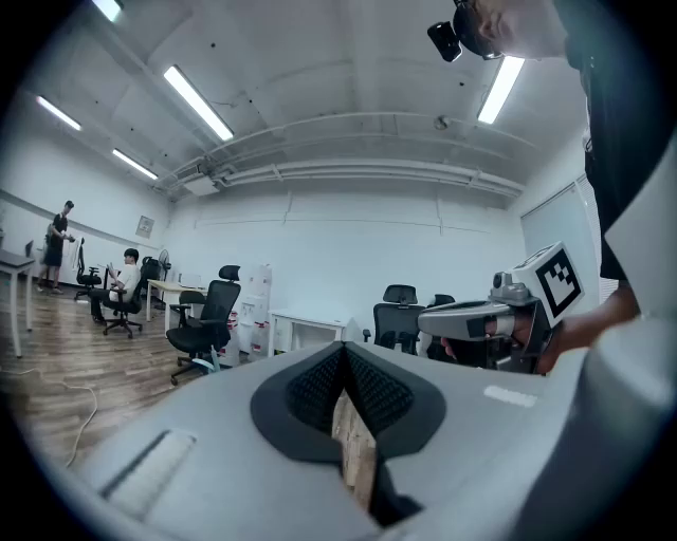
I'd like the distance from the camera to the surface at [259, 288]. Round it. Answer: 2.2 m
Judging from the image, how far is the surface at [483, 239] from the surface at [282, 292]? Round it. Answer: 3.2 m
what depth is the surface at [409, 304] at
Round it. Answer: 1.4 m
Range to the surface at [341, 234]? Round it. Answer: 2.3 m
